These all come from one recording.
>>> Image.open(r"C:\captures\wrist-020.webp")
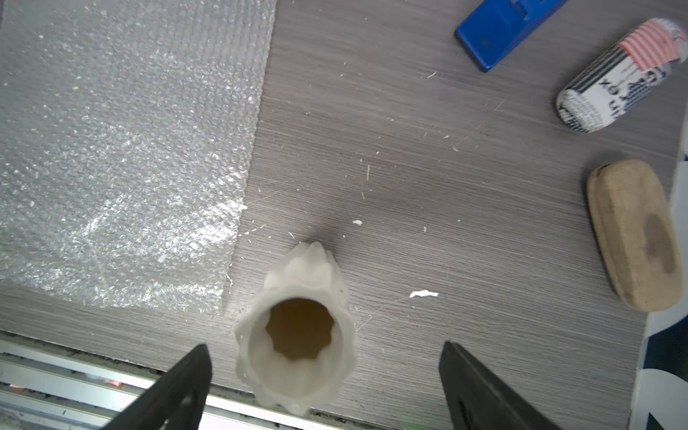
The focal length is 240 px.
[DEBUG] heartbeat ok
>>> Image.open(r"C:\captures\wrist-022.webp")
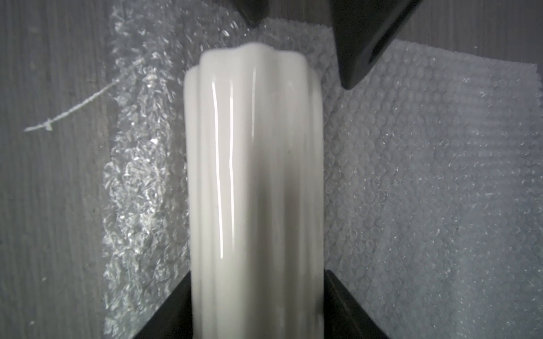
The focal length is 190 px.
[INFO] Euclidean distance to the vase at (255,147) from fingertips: 7 cm
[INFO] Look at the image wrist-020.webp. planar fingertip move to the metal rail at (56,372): 31 cm left / 18 cm down
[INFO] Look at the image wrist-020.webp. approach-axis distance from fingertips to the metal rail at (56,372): 10 cm
